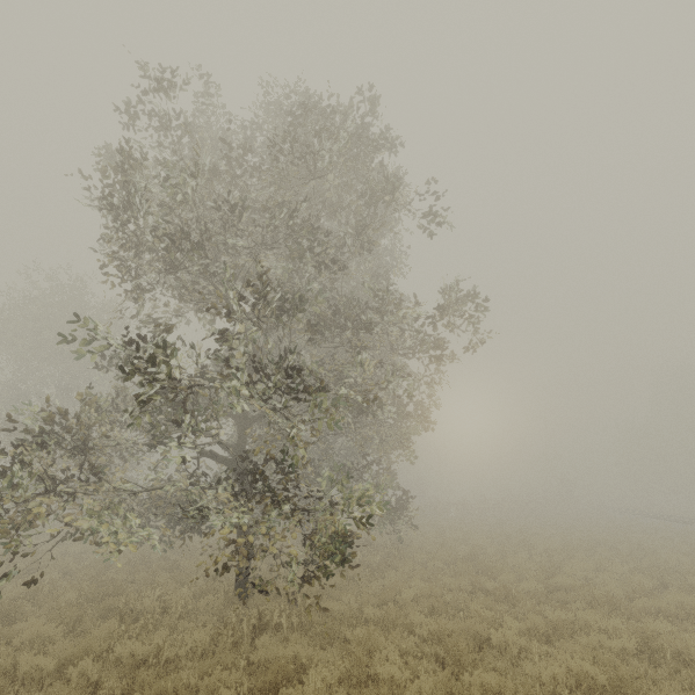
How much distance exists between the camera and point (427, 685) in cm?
562

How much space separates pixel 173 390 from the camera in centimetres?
579

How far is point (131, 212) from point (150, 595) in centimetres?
946

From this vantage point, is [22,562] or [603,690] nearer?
[603,690]

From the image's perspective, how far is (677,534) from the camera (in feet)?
74.5

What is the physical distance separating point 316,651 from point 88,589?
7636 mm

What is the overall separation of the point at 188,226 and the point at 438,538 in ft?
66.3

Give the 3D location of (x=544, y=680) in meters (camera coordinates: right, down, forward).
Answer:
(3.15, 5.33, 6.04)

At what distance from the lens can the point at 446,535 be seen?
22340 millimetres

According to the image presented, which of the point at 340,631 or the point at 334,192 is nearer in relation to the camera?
the point at 340,631

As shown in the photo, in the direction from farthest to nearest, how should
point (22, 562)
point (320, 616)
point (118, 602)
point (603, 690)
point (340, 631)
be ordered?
point (22, 562) > point (118, 602) > point (320, 616) > point (340, 631) > point (603, 690)

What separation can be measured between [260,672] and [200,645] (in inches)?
51.3

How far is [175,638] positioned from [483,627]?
255 inches

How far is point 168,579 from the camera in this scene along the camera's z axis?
1129 centimetres

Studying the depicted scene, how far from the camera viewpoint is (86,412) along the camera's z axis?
8.33 meters

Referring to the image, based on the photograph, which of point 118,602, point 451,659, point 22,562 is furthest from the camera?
point 22,562

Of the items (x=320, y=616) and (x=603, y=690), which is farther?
(x=320, y=616)

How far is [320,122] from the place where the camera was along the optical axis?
1055 centimetres

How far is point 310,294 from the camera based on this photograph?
51.1 feet

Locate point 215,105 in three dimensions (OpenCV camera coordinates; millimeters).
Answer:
(-4066, -7435, 11262)

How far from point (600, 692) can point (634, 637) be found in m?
2.09
